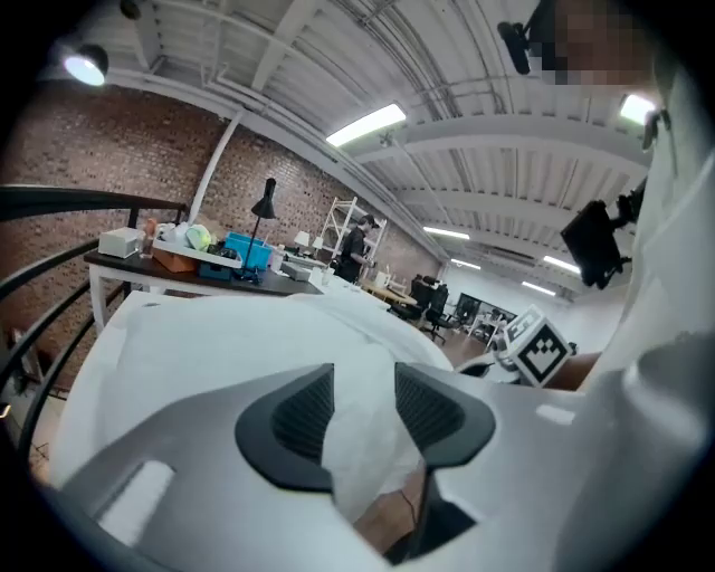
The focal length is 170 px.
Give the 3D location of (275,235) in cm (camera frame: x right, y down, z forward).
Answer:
(-146.2, -78.6, 261.5)

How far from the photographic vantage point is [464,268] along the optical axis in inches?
209.59

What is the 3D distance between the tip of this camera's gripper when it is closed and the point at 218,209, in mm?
2972

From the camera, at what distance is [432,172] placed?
261.1 centimetres

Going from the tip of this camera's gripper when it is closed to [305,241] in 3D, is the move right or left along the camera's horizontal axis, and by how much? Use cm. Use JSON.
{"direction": "left", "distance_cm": 80.1}

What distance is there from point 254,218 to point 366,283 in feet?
6.680

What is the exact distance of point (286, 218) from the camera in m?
2.650

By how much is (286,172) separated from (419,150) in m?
2.077

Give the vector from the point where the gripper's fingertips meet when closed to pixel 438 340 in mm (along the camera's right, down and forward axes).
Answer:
(1634, 1211, 3253)

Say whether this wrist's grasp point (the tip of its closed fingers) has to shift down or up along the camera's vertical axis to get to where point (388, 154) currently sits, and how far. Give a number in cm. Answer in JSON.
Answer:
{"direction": "up", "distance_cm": 192.6}

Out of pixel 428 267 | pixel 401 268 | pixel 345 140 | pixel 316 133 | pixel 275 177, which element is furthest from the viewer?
pixel 428 267

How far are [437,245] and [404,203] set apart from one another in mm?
1822

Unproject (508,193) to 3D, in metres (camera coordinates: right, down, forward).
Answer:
(2.456, -1.477, 2.113)

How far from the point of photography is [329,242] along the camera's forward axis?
332.6cm

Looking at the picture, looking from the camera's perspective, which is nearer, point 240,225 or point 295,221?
point 240,225

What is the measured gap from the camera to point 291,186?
8.233ft

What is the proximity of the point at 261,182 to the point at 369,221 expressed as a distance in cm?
181.4

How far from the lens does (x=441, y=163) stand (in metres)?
2.283

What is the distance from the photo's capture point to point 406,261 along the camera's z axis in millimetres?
5353

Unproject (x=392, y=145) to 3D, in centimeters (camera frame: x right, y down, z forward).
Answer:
(41.3, -185.3, 192.0)

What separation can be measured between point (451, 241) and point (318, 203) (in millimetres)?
4155

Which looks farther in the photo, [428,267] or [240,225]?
[428,267]

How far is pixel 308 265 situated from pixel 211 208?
1.698m

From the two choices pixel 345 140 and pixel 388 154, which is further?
pixel 388 154

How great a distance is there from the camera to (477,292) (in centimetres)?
494.9

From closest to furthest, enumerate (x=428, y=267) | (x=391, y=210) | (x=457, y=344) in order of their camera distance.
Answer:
(x=457, y=344) < (x=391, y=210) < (x=428, y=267)

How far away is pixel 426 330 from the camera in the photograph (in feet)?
11.599
